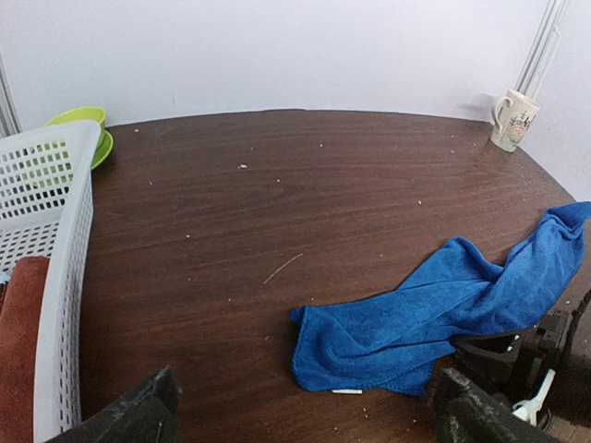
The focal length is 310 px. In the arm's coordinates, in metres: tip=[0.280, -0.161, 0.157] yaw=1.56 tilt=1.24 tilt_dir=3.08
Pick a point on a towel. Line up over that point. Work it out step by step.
Towel: at (384, 341)
Where the gripper would land: below the picture
Error right in the picture ≈ 0.083 m
Error up in the picture ≈ 0.082 m
Picture right, in the arm's axes = (cos(yaw), sin(yaw)) = (cos(1.56), sin(1.56)) = (0.011, 1.000)
Picture up, in the arm's axes = (-sin(yaw), cos(yaw)) = (-1.000, 0.011)
Move = error right · picture right + error up · picture up = 0.083 · (0.011, 1.000) + 0.082 · (-1.000, 0.011) = (-0.081, 0.084) m
Goal = tip + move = (0.280, -0.161) + (-0.081, 0.084) = (0.199, -0.077) m
Length of the move = √((-0.081)² + 0.084²) = 0.117 m
Lined up to begin with (within 0.02 m)? 0.117 ≥ 0.02, so no
